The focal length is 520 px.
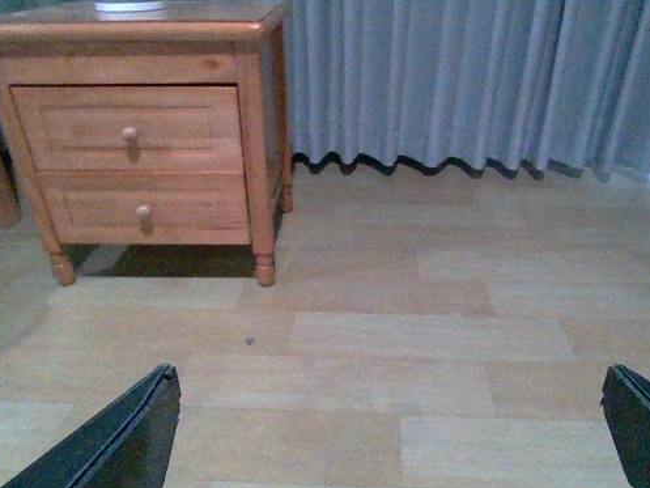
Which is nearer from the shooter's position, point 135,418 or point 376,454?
point 135,418

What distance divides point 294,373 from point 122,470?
2.668 feet

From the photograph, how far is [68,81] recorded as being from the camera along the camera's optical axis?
0.877m

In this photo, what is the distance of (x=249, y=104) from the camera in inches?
35.13

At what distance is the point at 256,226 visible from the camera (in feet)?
3.238

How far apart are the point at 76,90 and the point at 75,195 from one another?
184mm

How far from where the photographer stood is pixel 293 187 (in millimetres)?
1490

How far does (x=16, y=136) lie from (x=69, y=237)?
196 millimetres

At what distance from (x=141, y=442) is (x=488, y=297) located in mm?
1020

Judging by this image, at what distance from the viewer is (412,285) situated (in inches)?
42.50

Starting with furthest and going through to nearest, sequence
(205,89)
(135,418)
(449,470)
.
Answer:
(205,89) → (449,470) → (135,418)

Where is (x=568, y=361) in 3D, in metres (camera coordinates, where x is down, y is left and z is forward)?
(0.204, -0.420, 0.872)

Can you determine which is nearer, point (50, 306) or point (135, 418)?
point (135, 418)

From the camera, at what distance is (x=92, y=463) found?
73 mm

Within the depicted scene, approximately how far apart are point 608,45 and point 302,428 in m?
1.097

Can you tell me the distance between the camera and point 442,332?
947 mm

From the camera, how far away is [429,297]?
1.042 m

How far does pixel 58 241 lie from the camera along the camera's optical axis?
1008 millimetres

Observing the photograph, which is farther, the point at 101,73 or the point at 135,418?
the point at 101,73

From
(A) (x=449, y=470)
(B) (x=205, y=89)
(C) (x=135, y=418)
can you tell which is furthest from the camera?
(B) (x=205, y=89)

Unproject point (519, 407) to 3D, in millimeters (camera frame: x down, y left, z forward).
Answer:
(255, -304, 788)

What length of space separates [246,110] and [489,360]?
1.957 feet

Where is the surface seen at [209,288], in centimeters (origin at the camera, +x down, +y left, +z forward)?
(9.3, 23.8, 108.8)
